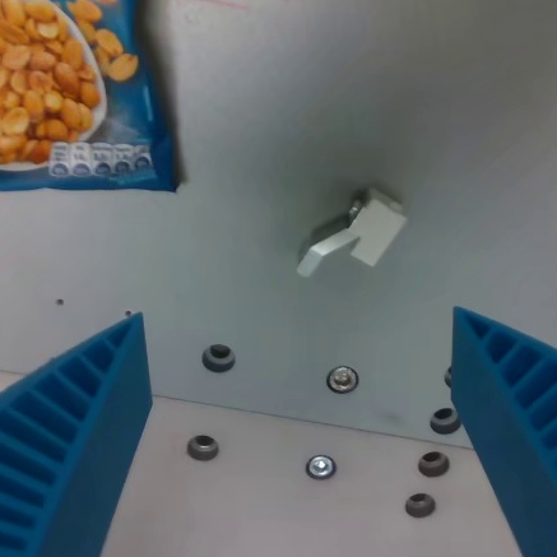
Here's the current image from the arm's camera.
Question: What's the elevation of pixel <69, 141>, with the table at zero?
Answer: 0.024 meters.

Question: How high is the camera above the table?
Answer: 0.375 meters.

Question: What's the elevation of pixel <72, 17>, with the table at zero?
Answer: 0.033 meters.

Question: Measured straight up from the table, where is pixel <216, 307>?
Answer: 0.000 meters.

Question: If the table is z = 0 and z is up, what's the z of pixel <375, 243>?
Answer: 0.022 meters.

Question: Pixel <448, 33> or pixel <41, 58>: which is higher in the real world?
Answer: Pixel <41, 58>.

